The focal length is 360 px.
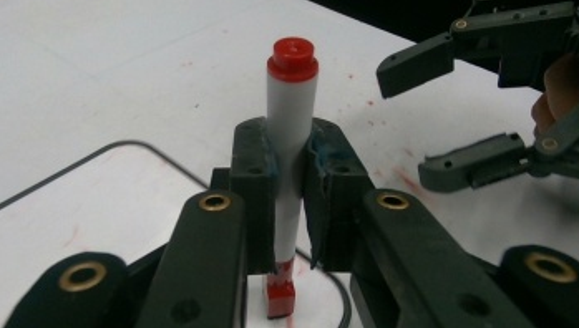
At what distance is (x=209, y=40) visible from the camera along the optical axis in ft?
1.065

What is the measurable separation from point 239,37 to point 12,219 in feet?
0.807

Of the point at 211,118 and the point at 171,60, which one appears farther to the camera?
the point at 171,60

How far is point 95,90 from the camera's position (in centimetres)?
24.2

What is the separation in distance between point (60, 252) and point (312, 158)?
0.130 metres

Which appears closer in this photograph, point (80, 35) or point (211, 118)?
point (211, 118)

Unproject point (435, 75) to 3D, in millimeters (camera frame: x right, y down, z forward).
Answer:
(78, -48, 201)

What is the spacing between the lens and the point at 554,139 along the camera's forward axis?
0.484 feet

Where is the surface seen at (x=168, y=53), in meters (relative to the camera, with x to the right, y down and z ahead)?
(-0.101, -0.091, 0.294)

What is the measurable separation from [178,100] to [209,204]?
19.7 centimetres

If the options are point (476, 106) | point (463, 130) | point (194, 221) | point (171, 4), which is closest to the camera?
point (194, 221)

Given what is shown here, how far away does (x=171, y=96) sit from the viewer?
25.4 cm

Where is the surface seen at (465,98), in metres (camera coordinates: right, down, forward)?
(0.160, -0.060, 0.341)

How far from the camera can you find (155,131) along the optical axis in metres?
0.225

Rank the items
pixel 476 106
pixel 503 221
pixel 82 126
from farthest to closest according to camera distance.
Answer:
1. pixel 476 106
2. pixel 503 221
3. pixel 82 126

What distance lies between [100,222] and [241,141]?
0.113 metres

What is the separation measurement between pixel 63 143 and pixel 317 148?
17.5 cm

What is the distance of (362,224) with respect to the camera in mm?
77

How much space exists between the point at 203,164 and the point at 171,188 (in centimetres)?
2.7

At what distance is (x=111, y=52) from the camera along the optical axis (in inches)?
11.01

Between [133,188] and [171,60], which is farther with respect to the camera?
[171,60]

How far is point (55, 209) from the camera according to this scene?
168mm

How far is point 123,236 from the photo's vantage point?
0.544 feet
